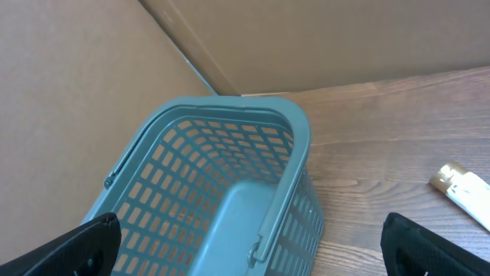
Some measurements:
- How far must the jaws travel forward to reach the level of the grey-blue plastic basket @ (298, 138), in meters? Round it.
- ~0.16 m.
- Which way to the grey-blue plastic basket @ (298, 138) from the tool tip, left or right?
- Right.
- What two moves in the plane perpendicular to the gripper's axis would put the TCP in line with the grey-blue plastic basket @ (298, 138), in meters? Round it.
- 0.05 m to the right; 0.04 m down.
